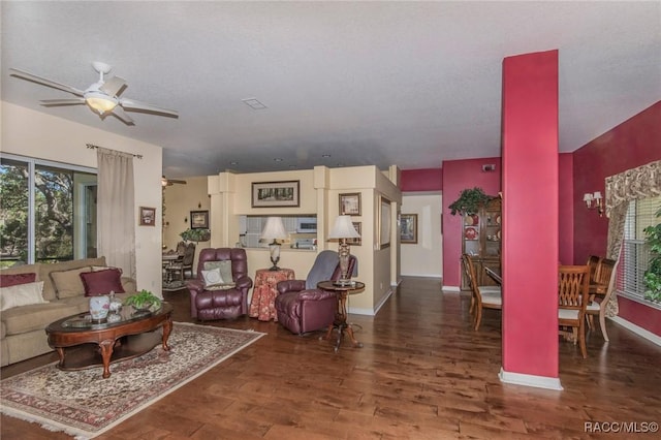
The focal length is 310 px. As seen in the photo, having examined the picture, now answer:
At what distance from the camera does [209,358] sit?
3.28 metres

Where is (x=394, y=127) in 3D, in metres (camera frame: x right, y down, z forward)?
(0.97, -1.41, 4.73)

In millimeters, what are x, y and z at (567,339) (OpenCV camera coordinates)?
(2925, 1472, 3812)

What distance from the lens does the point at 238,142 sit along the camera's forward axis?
562 cm

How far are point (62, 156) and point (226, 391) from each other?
4.23 meters

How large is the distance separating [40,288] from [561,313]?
240 inches

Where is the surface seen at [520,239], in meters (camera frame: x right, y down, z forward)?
(1.69, 0.17, 2.75)

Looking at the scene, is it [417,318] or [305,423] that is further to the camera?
[417,318]

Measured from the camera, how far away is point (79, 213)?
4.86 meters

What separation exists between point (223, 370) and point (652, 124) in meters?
5.73

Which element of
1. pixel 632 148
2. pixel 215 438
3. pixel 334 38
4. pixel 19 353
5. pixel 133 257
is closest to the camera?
pixel 215 438

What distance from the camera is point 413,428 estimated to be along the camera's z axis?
85.7 inches

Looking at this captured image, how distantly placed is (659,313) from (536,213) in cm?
269

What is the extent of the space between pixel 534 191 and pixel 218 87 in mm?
3313

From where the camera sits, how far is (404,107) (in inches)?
155

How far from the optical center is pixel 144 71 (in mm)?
3053

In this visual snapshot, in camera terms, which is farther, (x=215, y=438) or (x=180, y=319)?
(x=180, y=319)

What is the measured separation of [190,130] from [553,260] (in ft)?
16.6

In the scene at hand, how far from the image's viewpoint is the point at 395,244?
747cm

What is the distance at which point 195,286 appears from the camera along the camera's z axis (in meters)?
4.60

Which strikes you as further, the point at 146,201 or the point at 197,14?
the point at 146,201

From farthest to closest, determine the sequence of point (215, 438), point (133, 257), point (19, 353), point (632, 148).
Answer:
point (133, 257)
point (632, 148)
point (19, 353)
point (215, 438)

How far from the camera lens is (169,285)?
743 centimetres
